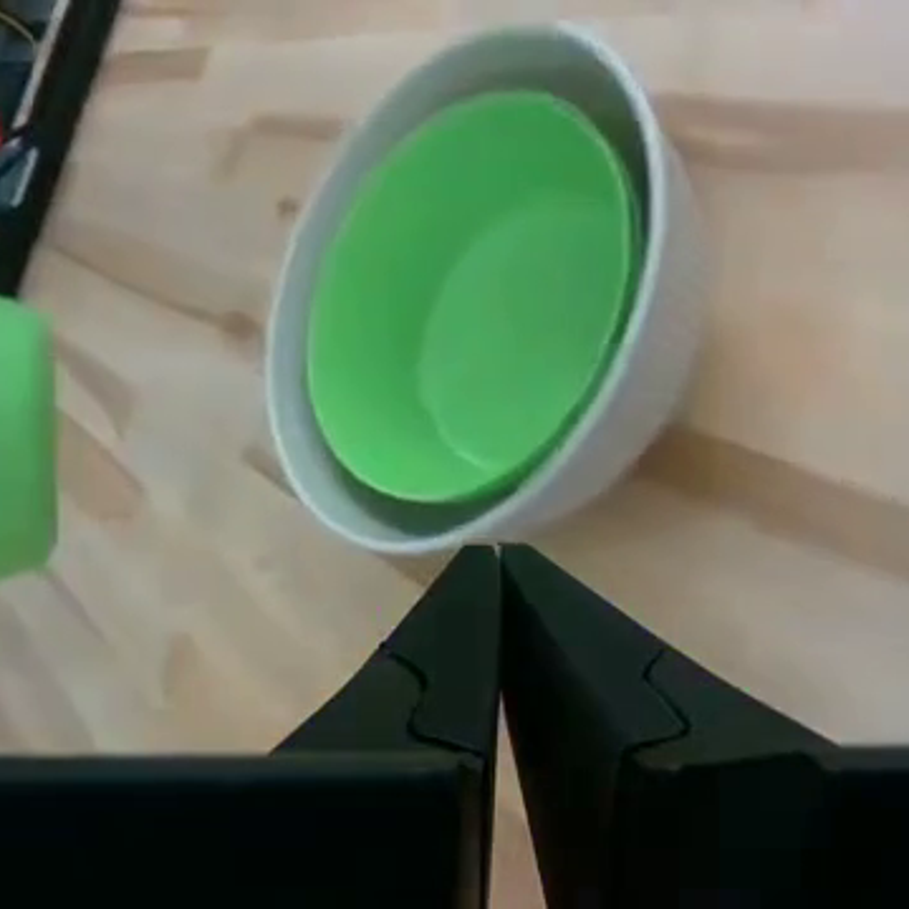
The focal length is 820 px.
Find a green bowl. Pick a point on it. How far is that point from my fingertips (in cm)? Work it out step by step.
Where the fingertips would meet: at (512, 588), depth ~ 10.9 cm
Green bowl: at (468, 319), depth ~ 28.0 cm
Forward = object depth - fingertip depth = 28.0 - 10.9 = 17.1 cm
Right of the fingertips ~ 0.2 cm
Down from the fingertips ~ -6.3 cm
Distance = sqrt(forward**2 + right**2 + down**2) = sqrt(17.1**2 + 0.2**2 + (-6.3)**2) = 18.2 cm
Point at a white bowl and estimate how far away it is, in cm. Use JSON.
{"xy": [551, 59], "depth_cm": 21.9}
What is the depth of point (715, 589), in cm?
22.8
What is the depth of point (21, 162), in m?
0.680
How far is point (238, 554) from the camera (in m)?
0.390
